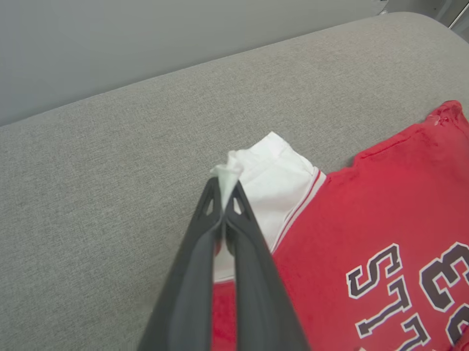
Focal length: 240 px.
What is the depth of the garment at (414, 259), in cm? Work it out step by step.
Real size ≈ 19.2 cm
Endpoints: (354, 160), (461, 335)
Size in pixels = sqrt((461 - 354)^2 + (335 - 160)^2) = 205 px
Depth = focal length * real size / size in pixels = 240 * 19.2 / 205 = 22.5 cm
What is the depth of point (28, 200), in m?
0.218
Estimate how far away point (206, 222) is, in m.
0.079
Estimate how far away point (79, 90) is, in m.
0.441
